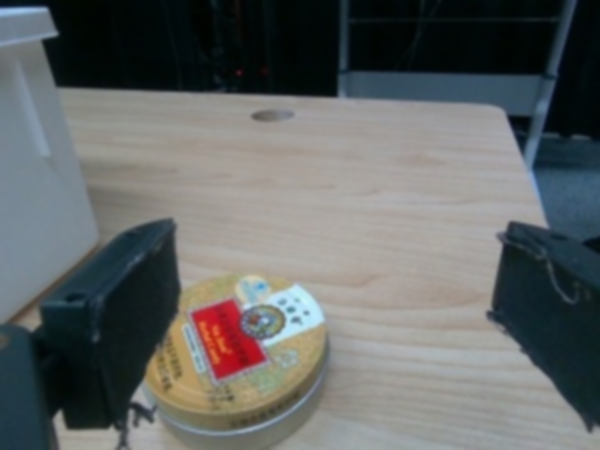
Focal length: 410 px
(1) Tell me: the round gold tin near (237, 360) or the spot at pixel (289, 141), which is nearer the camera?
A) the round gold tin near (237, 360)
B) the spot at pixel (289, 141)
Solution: A
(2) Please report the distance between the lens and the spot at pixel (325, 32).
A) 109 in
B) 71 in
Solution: B
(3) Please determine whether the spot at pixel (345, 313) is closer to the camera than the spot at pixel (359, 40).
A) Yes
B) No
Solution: A
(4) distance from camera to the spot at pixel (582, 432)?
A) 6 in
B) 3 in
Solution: A
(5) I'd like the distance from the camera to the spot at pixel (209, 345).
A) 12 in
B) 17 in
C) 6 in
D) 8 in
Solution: C
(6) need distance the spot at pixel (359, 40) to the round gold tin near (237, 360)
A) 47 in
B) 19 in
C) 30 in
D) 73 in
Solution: D
